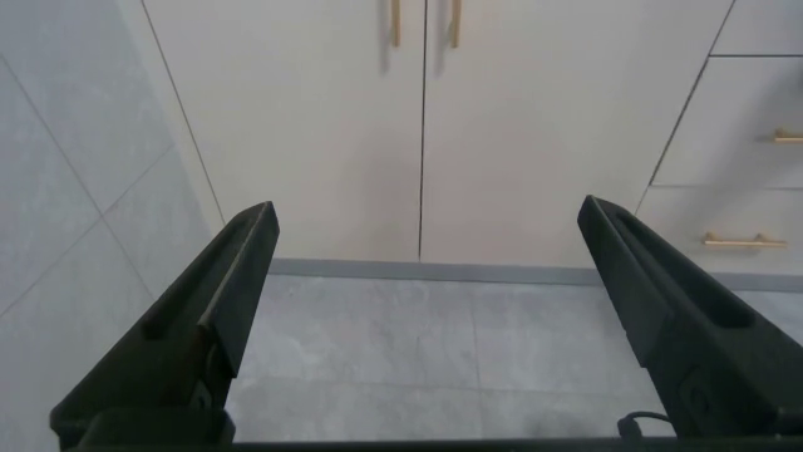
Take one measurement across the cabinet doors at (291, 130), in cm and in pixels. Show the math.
True size ≈ 38.6 cm
Endpoints: (193, 130), (423, 130)
Apparent size = 423 - 193 = 230 px
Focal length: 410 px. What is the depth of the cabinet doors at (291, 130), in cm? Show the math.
Distance from the camera = focal length × true size / apparent size = 410 × 38.6 / 230 = 68.8 cm
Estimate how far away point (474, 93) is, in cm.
61.6
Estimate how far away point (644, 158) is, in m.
0.68
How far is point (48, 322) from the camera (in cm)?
46.0
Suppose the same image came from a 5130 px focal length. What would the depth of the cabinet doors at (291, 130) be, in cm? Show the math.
Distance from the camera = focal length × true size / apparent size = 5130 × 38.6 / 230 = 860.9 cm
